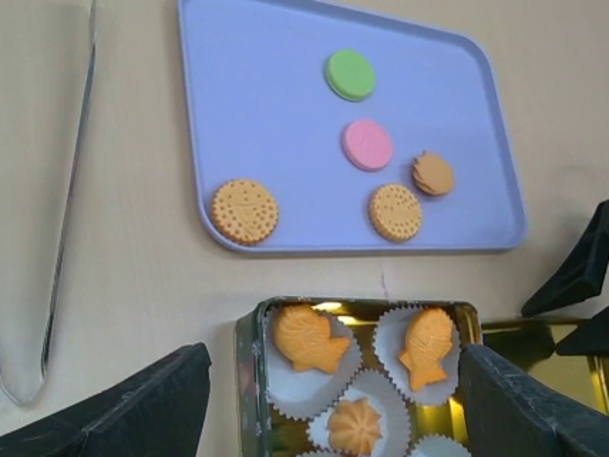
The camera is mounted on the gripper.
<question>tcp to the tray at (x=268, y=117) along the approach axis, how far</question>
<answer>11.5 in.</answer>
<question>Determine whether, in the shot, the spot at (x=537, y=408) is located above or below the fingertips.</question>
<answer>Below.</answer>
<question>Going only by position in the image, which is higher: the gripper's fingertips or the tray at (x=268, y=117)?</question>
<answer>The tray at (x=268, y=117).</answer>
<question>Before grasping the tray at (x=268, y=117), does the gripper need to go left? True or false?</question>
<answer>True.</answer>
